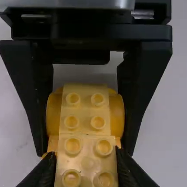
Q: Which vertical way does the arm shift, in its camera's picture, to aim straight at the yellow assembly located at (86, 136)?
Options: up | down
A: up
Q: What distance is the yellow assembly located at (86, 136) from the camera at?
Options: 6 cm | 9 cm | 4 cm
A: 9 cm
